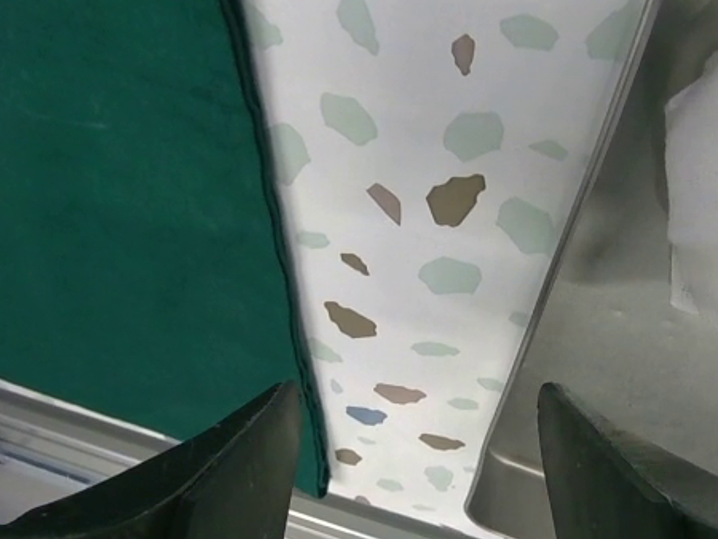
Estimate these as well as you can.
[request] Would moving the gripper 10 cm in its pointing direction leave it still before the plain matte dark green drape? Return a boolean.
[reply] false
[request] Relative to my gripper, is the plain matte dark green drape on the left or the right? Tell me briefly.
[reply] Left, no doubt.
